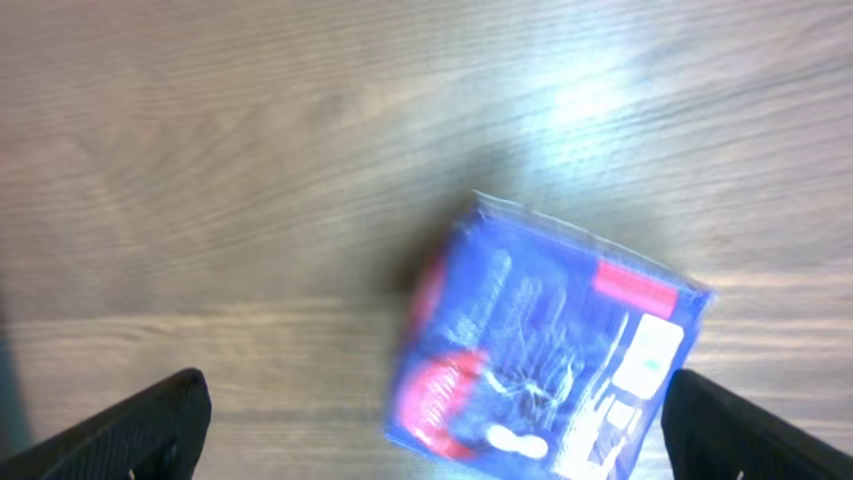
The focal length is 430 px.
Input: Give the lateral move that would center the gripper on the purple packet. Roughly is fine.
Output: right 2 inches
Input: How deep is the purple packet relative to the fingertips, in the gripper's pointing direction? Roughly is fine.
Output: 3 inches
